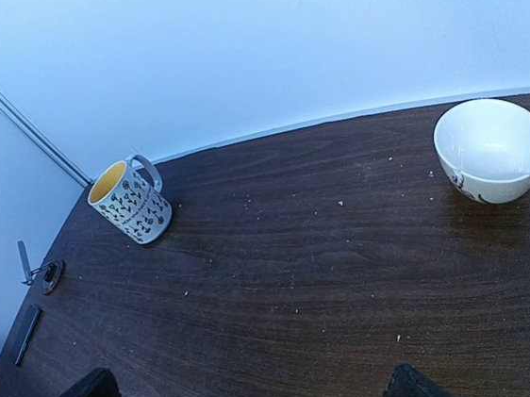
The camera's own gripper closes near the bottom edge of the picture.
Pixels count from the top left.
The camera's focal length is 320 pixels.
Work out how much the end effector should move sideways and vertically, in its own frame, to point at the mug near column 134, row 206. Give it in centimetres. left by 17.1 cm, down by 7.9 cm
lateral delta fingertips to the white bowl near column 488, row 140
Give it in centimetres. right by 25.9 cm
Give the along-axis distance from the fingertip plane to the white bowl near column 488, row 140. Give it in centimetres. ~22.0 cm
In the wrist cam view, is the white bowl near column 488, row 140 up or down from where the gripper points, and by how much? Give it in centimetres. up by 5.6 cm
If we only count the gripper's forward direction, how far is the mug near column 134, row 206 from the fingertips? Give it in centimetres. ~36.5 cm
